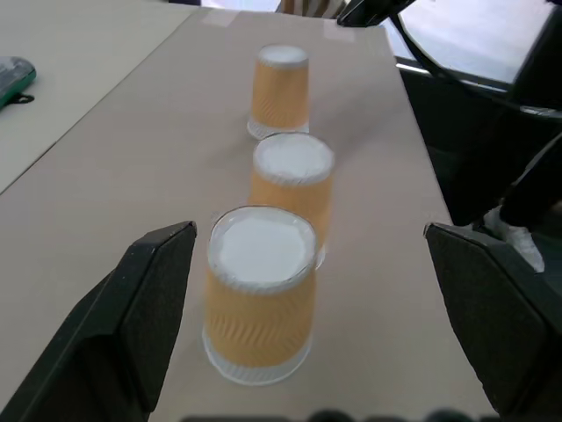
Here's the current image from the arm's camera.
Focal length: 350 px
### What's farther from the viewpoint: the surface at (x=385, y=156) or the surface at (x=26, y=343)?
the surface at (x=385, y=156)

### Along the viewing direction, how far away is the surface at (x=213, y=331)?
180 mm

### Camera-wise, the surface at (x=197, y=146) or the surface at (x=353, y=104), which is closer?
the surface at (x=197, y=146)

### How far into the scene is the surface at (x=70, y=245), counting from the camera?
256 mm

